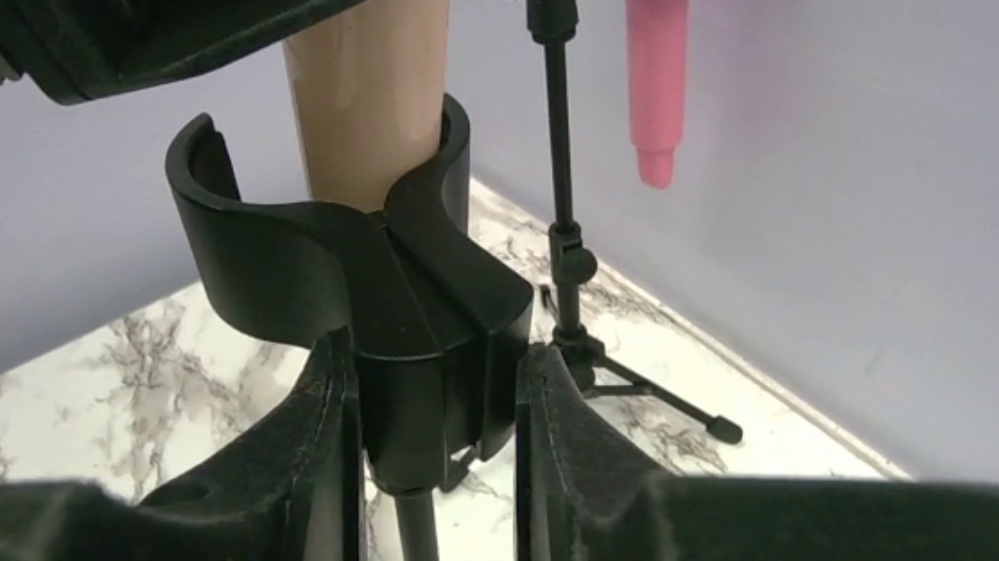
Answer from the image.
Q1. Counting the peach-coloured cylinder at [366, 67] and the pink microphone, how many lie further right in the image than the pink microphone: one or none?
A1. none

Q2. Does reaching the pink microphone with the camera take a longer move than reaching the peach-coloured cylinder at [366, 67]?
A2. yes

Q3. Which side of the peach-coloured cylinder at [366, 67], left or right in the image, would need padding to protect it from a sideways knock against the pink microphone?
A3. right

